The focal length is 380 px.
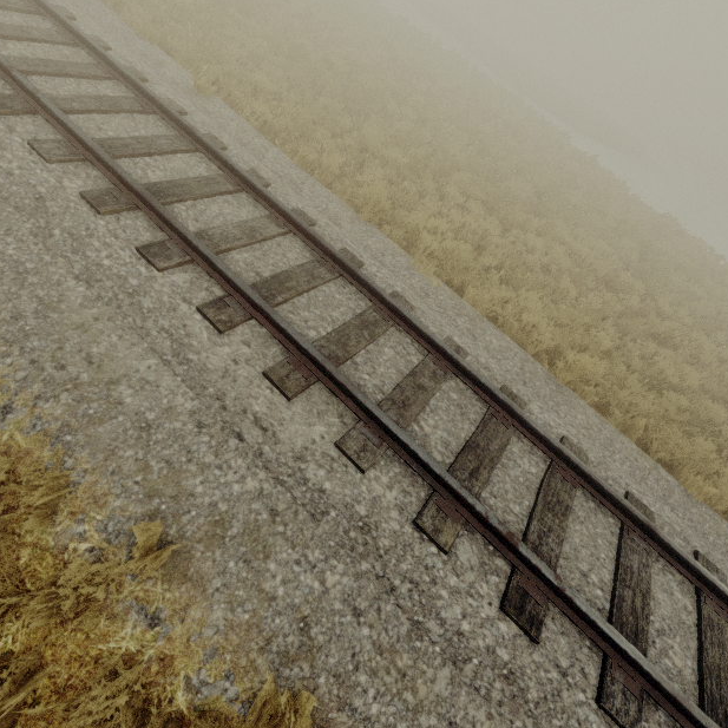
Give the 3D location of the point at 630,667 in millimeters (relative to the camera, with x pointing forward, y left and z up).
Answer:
(3274, -2316, -2633)

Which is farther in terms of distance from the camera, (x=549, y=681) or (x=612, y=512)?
(x=612, y=512)

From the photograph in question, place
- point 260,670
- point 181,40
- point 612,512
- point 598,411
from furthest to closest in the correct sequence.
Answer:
point 181,40, point 598,411, point 612,512, point 260,670

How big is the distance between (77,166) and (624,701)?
7.66 meters

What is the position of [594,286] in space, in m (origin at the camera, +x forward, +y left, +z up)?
(9.83, -6.03, 2.04)

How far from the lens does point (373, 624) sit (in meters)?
2.93

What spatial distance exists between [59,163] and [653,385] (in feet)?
35.7

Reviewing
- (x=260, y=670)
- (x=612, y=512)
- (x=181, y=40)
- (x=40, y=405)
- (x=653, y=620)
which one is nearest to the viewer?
(x=260, y=670)

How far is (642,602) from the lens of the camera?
3775mm

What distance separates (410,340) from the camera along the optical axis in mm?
4928

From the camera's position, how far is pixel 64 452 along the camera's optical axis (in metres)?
2.92

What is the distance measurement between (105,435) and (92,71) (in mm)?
6124

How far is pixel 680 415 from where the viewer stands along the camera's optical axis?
289 inches

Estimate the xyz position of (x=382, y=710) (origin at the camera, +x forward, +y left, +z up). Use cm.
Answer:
(264, -13, -241)

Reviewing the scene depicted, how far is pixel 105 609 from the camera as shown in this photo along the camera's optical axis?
2675mm

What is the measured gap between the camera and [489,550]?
3529 millimetres

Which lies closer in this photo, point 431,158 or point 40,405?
point 40,405

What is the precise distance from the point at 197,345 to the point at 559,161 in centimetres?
1947

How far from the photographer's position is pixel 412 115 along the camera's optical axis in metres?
12.0

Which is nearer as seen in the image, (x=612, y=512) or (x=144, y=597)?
(x=144, y=597)

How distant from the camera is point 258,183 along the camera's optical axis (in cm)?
536
